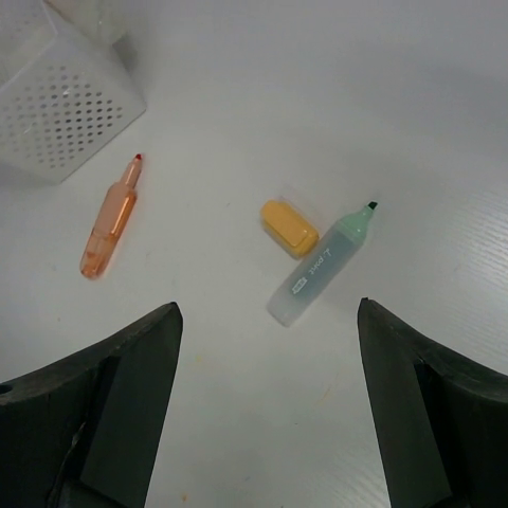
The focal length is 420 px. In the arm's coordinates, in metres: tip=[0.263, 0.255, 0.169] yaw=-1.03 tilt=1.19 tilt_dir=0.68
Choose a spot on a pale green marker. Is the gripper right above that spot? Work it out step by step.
Pale green marker: pixel (341, 242)
Where the gripper would land: (352, 344)
Offset right in the image ≈ -0.002 m
Offset up in the image ≈ 0.067 m
Image right, in the arm's axes = (cos(yaw), sin(yaw)) = (cos(-1.03), sin(-1.03)) = (0.515, -0.857)
Image up, in the arm's axes = (-sin(yaw), cos(yaw)) = (0.857, 0.515)
Move = offset right × image right + offset up × image up = -0.002 × (0.515, -0.857) + 0.067 × (0.857, 0.515) = (0.056, 0.036) m
Goal = tip + move = (0.263, 0.255) + (0.056, 0.036) = (0.319, 0.291) m
Distance to move = √(0.056² + 0.036²) = 0.067 m
Lined up (within 0.02 m)? 0.067 ≥ 0.02, so no
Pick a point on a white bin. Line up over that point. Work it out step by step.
White bin: pixel (35, 97)
Where the gripper would land: (352, 344)
Offset right in the image ≈ -0.218 m
Offset up in the image ≈ 0.189 m
Image right, in the arm's axes = (cos(yaw), sin(yaw)) = (cos(-1.03), sin(-1.03)) = (0.515, -0.857)
Image up, in the arm's axes = (-sin(yaw), cos(yaw)) = (0.857, 0.515)
Move = offset right × image right + offset up × image up = -0.218 × (0.515, -0.857) + 0.189 × (0.857, 0.515) = (0.050, 0.284) m
Goal = tip + move = (0.263, 0.255) + (0.050, 0.284) = (0.313, 0.539) m
Distance to move = √(0.050² + 0.284²) = 0.288 m
Lined up to begin with (within 0.02 m)? 0.288 ≥ 0.02, so no
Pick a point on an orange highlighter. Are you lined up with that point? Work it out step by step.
Orange highlighter: pixel (120, 200)
Where the gripper would land: (352, 344)
Offset right in the image ≈ -0.191 m
Offset up in the image ≈ 0.129 m
Image right, in the arm's axes = (cos(yaw), sin(yaw)) = (cos(-1.03), sin(-1.03)) = (0.515, -0.857)
Image up, in the arm's axes = (-sin(yaw), cos(yaw)) = (0.857, 0.515)
Move = offset right × image right + offset up × image up = -0.191 × (0.515, -0.857) + 0.129 × (0.857, 0.515) = (0.012, 0.230) m
Goal = tip + move = (0.263, 0.255) + (0.012, 0.230) = (0.275, 0.485) m
Distance to move = √(0.012² + 0.230²) = 0.230 m
Lined up (within 0.02 m)? 0.230 ≥ 0.02, so no
